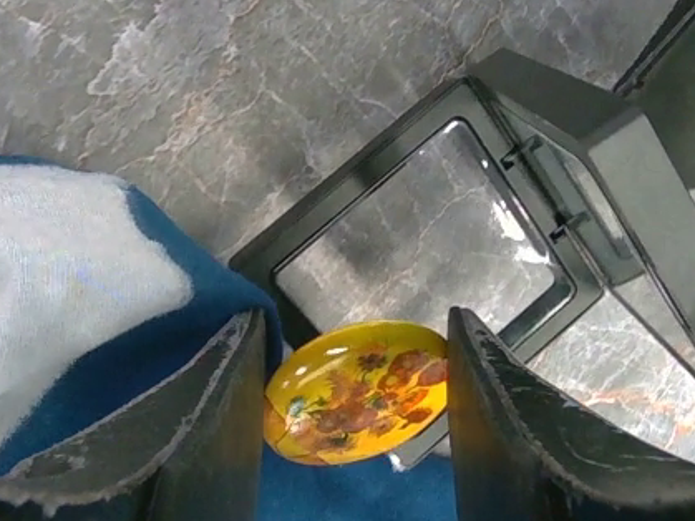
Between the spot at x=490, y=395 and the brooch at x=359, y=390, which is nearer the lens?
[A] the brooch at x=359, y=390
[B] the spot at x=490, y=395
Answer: [B] the spot at x=490, y=395
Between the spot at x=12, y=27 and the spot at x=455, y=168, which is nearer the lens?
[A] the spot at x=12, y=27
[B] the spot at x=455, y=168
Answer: [A] the spot at x=12, y=27
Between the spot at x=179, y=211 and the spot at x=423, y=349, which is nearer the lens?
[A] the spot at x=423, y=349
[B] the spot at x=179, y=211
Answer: [A] the spot at x=423, y=349
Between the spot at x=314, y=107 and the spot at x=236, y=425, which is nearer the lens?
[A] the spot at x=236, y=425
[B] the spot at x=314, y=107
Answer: [A] the spot at x=236, y=425
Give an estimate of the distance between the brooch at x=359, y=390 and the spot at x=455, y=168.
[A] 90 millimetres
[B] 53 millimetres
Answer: [A] 90 millimetres
